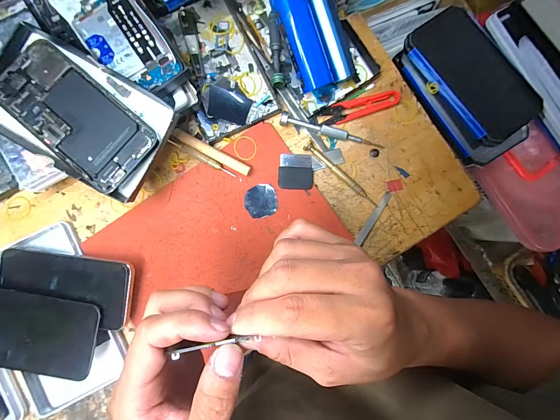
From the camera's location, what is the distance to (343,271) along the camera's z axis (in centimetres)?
17.1

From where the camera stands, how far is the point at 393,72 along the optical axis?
0.362 m

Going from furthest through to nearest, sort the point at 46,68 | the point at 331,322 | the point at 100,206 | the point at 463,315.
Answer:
the point at 100,206
the point at 46,68
the point at 463,315
the point at 331,322

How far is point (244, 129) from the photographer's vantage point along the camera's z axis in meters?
0.345

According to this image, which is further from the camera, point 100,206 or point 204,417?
point 100,206

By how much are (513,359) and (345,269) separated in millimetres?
208

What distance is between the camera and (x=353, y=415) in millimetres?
270

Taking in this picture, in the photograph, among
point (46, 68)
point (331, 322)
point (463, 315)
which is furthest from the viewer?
point (46, 68)

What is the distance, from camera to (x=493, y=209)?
1.323ft

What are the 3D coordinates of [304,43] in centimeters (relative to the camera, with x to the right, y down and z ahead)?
(2.6, -17.7, 31.2)

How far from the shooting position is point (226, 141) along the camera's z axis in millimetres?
344

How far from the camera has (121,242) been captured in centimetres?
33.2

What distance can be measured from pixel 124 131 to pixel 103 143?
0.023 m

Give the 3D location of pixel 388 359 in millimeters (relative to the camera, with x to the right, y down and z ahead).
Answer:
(64, 88, 173)

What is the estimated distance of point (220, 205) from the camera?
33.9 cm

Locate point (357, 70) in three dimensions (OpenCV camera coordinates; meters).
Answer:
(0.095, -0.171, 0.359)

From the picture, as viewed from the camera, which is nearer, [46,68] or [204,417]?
[204,417]

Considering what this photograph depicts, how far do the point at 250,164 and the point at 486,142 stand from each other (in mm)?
284

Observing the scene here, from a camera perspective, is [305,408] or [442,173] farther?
[442,173]

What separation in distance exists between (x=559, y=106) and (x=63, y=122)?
0.540m

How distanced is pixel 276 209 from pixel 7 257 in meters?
0.294

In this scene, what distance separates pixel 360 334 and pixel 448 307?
129mm

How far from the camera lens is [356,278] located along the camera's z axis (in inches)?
6.67
